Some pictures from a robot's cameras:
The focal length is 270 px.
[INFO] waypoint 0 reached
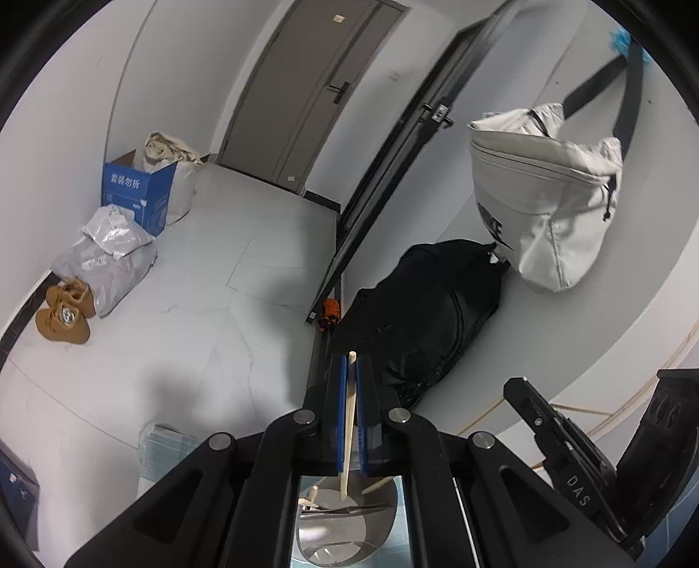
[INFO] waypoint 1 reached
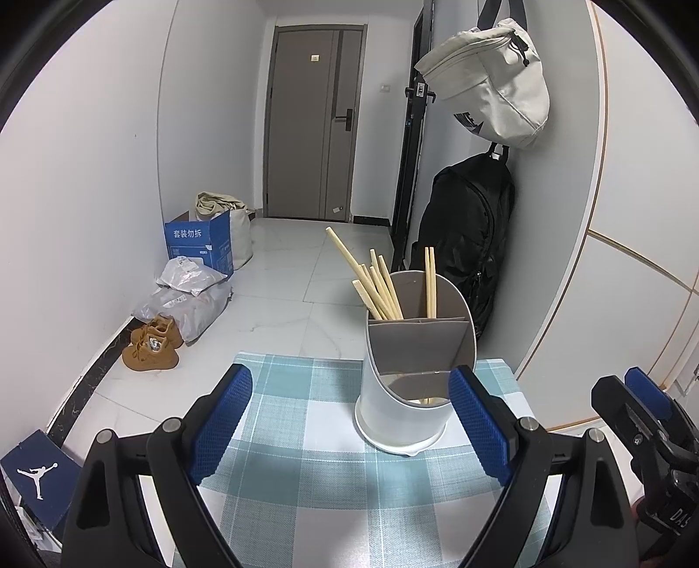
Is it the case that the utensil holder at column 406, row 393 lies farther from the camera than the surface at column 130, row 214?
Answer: Nope.
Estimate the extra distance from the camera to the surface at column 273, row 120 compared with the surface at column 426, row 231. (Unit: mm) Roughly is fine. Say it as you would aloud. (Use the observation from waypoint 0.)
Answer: One thousand thirty-seven millimetres.
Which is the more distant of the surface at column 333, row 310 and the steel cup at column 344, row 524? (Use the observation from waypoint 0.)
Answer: The surface at column 333, row 310.
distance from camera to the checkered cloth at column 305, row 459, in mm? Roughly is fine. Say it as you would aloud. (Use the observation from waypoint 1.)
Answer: Two hundred fifty-nine millimetres.
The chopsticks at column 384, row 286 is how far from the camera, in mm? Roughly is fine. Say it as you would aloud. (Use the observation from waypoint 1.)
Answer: Two hundred fifty-eight millimetres.
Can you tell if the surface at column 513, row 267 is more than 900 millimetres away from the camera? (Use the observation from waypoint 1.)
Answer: Nope.
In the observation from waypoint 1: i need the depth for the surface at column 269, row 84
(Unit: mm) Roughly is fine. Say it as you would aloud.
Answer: One thousand eight hundred twenty-three millimetres.
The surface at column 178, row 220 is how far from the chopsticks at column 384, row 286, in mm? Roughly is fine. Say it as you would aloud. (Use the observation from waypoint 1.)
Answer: One thousand three hundred ninety-nine millimetres.
